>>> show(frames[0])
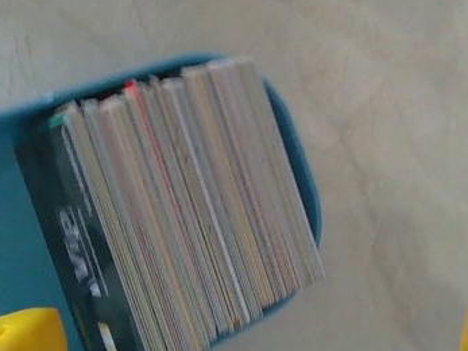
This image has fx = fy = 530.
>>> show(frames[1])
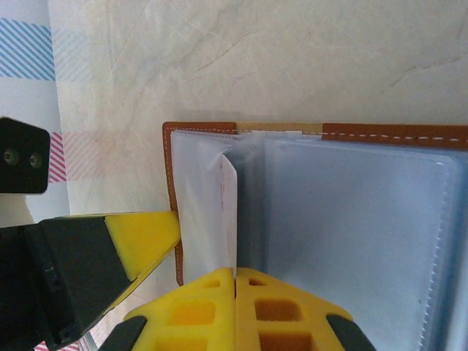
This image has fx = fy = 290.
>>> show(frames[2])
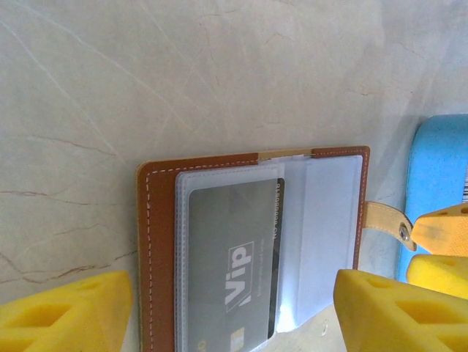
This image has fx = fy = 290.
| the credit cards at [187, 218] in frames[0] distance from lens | 0.174 meters. |
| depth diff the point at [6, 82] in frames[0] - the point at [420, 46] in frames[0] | -0.089 meters. |
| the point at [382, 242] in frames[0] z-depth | 0.279 meters. |
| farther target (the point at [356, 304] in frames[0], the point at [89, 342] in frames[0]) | The point at [356, 304] in frames[0]. |
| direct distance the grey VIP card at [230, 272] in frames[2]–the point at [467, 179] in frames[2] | 0.214 meters. |
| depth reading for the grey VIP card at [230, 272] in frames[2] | 0.123 meters. |
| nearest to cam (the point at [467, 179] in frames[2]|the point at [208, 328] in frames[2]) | The point at [208, 328] in frames[2]. |
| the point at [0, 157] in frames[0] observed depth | 0.202 meters. |
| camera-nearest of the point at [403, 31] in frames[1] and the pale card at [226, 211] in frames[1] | The point at [403, 31] in frames[1]. |
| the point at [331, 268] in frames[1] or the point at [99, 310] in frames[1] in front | The point at [331, 268] in frames[1]. |
